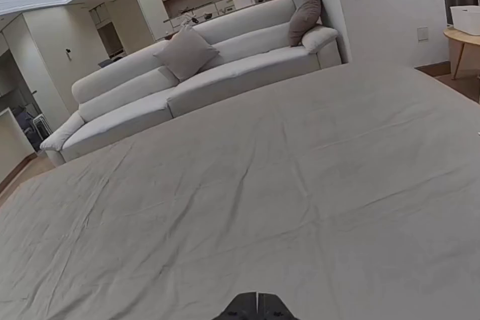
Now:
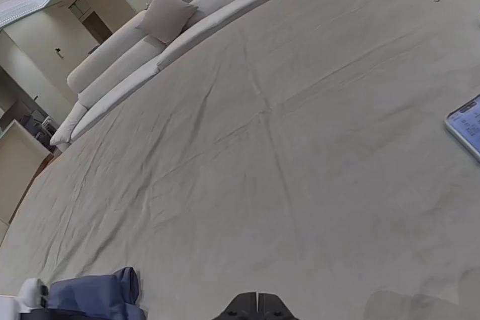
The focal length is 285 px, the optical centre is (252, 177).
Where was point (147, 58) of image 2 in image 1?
[157, 89]
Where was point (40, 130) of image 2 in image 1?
[30, 126]
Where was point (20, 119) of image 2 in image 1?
[13, 108]
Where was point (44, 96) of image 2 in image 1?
[43, 93]
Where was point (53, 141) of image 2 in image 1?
[44, 145]
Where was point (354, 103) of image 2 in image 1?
[407, 239]
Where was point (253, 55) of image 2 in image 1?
[295, 142]
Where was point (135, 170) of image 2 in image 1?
[156, 238]
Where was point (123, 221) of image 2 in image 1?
[142, 296]
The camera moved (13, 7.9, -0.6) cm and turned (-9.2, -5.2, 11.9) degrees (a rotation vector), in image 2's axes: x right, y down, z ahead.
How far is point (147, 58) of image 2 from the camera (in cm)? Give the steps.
Same point in image 1: (157, 89)
Lens distortion: too large to triangulate
Depth by eye ≈ 237.7 cm
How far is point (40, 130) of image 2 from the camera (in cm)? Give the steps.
Same point in image 1: (30, 126)
Lens distortion: too large to triangulate
Depth by eye ≈ 453.2 cm
